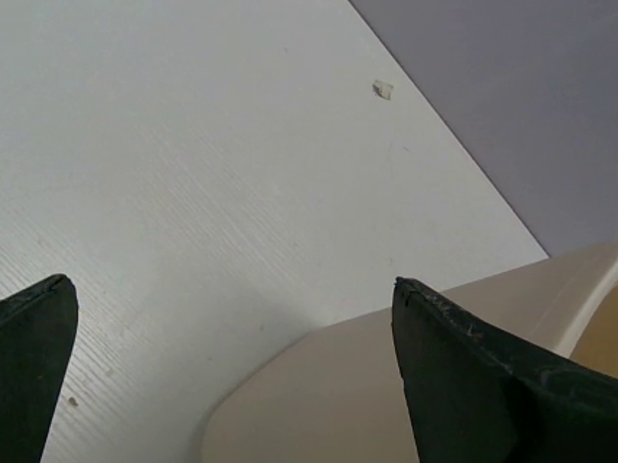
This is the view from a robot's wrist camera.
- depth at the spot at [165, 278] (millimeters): 409
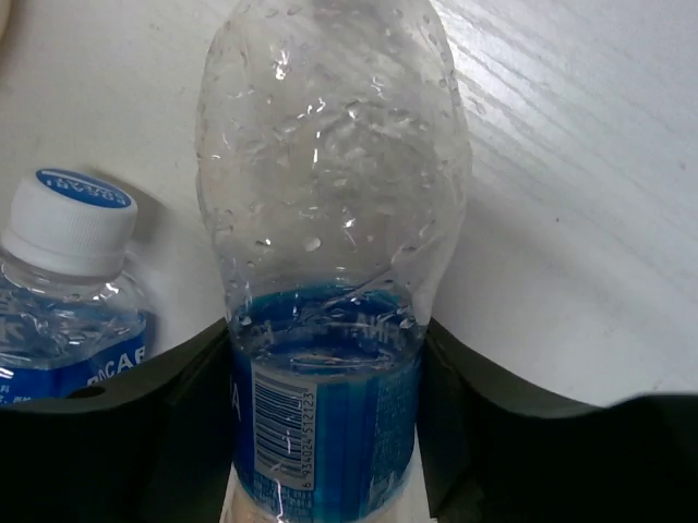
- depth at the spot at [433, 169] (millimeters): 122
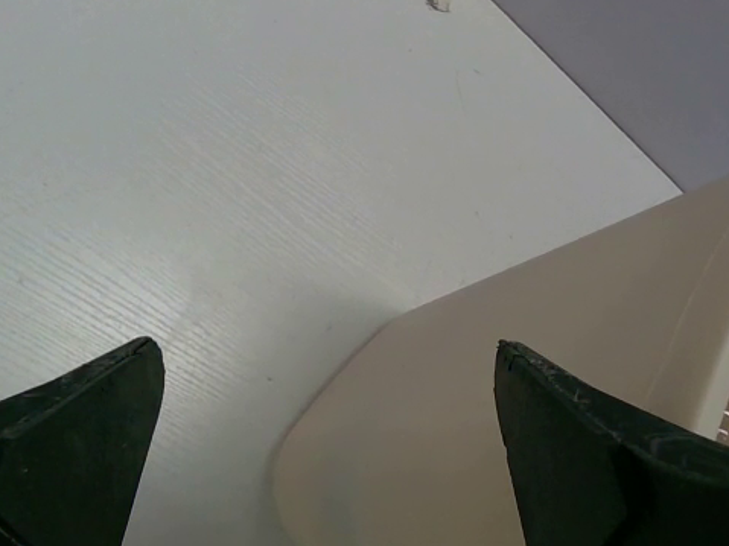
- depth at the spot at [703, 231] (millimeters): 185
